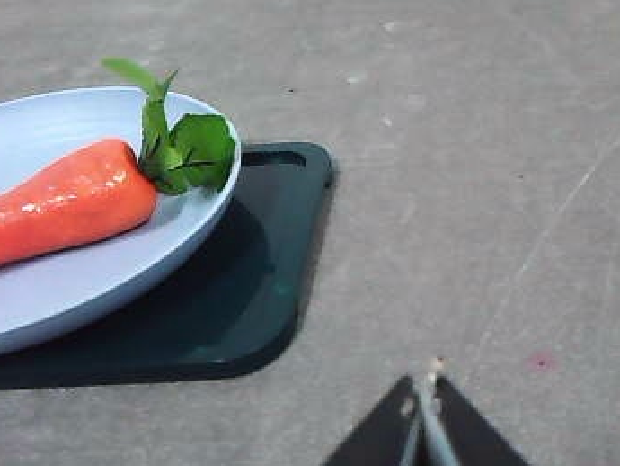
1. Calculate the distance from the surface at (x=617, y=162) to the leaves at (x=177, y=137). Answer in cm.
20.6 centimeters.
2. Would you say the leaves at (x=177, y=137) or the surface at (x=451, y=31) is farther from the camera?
The surface at (x=451, y=31).
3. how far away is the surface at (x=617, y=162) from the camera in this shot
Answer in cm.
37.6 centimeters.
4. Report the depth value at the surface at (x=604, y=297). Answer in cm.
30.2 centimeters.
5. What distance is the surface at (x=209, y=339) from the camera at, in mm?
316 millimeters.
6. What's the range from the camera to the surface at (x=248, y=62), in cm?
54.8 centimeters.
